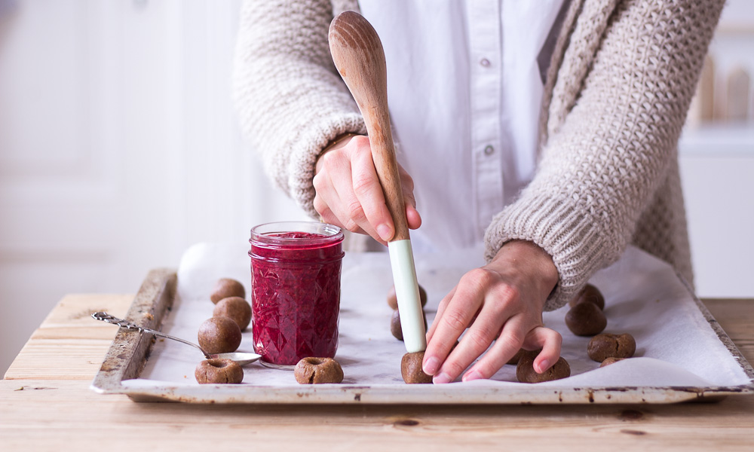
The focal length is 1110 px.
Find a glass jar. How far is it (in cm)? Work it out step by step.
Location: (295, 291)
Opposite edges: (289, 366), (298, 221)
Span in the image = sqrt((298 - 289)**2 + (366 - 221)**2) = 145 px
Real span ~ 10.9 cm
Depth = focal length * real span / span in the image = 1110 * 10.9 / 145 = 83.4 cm
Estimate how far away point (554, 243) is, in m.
0.859
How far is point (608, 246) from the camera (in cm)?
89.5
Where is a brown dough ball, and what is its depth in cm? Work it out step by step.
Location: (318, 371)
Opposite edges: (293, 371), (342, 371)
Span in the image = 342 - 293 = 49 px
Real span ~ 3.5 cm
Depth = focal length * real span / span in the image = 1110 * 3.5 / 49 = 79.3 cm
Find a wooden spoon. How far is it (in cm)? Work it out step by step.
Location: (376, 117)
Opposite edges: (349, 11), (421, 349)
Span in the image = sqrt((421 - 349)**2 + (349 - 11)**2) = 346 px
Real span ~ 24.8 cm
Depth = focal length * real span / span in the image = 1110 * 24.8 / 346 = 79.6 cm
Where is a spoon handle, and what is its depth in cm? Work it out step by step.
Location: (142, 330)
Opposite edges: (92, 313), (211, 355)
Span in the image = sqrt((211 - 92)**2 + (355 - 313)**2) = 126 px
Real span ~ 9.6 cm
Depth = focal length * real span / span in the image = 1110 * 9.6 / 126 = 84.6 cm
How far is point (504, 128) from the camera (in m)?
1.099
